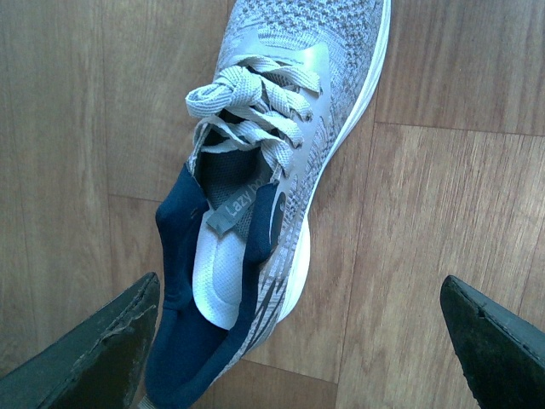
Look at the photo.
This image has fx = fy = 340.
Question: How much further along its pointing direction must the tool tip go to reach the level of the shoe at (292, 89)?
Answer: 8 centimeters

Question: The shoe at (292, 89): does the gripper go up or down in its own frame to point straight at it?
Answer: up

